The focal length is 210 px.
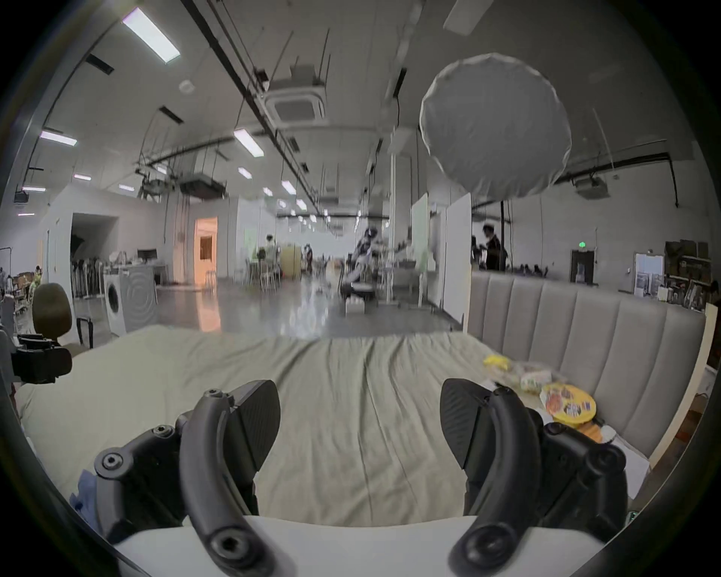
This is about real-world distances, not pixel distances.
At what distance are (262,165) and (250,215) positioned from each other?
6.070 ft

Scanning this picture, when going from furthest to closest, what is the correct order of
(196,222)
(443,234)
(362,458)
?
(196,222), (443,234), (362,458)

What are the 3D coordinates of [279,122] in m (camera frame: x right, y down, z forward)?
(-1.401, -2.892, 2.791)

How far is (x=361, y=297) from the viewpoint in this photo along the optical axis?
418.4 cm

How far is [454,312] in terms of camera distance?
2973mm

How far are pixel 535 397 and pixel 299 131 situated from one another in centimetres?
752.0

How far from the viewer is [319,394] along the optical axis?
573 millimetres

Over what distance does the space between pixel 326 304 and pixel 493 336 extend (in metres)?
3.570

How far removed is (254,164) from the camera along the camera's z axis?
6.030 meters

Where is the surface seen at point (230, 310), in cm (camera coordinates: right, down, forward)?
(-242.4, 40.2, 350.1)

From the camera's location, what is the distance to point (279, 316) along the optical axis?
3.283 metres

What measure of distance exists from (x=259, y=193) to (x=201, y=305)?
5.073 m

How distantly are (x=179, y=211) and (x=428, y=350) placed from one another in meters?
8.454

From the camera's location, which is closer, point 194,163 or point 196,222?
point 194,163

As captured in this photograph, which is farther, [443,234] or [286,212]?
[286,212]

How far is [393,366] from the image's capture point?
0.763 metres

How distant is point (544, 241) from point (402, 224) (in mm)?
4790

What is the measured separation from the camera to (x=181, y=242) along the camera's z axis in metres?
5.646

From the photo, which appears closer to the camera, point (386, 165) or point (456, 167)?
point (456, 167)

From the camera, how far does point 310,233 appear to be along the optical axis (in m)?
7.197

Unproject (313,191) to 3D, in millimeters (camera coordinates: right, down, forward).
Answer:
(-1784, -3720, 7450)

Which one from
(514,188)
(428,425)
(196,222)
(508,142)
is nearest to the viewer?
(428,425)

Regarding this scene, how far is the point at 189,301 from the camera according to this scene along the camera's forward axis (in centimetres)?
383.0
